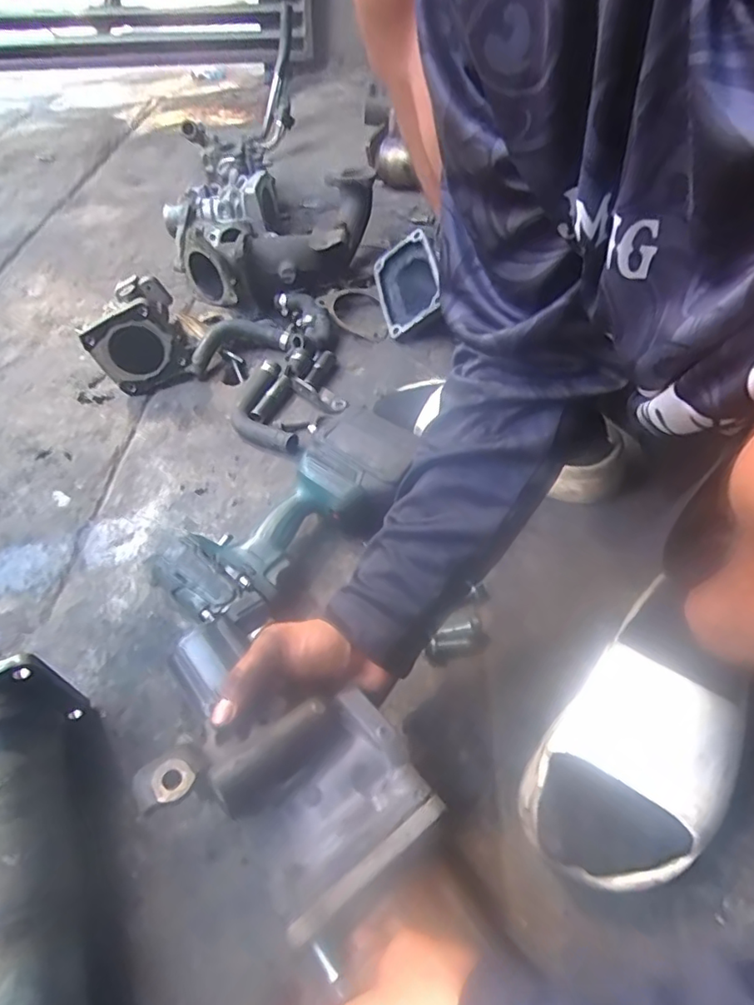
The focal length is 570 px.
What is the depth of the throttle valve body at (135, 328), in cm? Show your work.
Opposite edges: (118, 283), (163, 386)
True size ≈ 15.6 cm
Size in the image = √((163 - 118)² + (386 - 283)²) = 112 px
Depth = focal length × true size / size in the image = 570 × 15.6 / 112 = 79.4 cm
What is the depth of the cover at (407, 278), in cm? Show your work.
Opposite edges: (399, 241), (421, 335)
True size ≈ 14.3 cm
Size in the image = √((421 - 399)² + (335 - 241)²) = 97 px
Depth = focal length × true size / size in the image = 570 × 14.3 / 97 = 84.0 cm
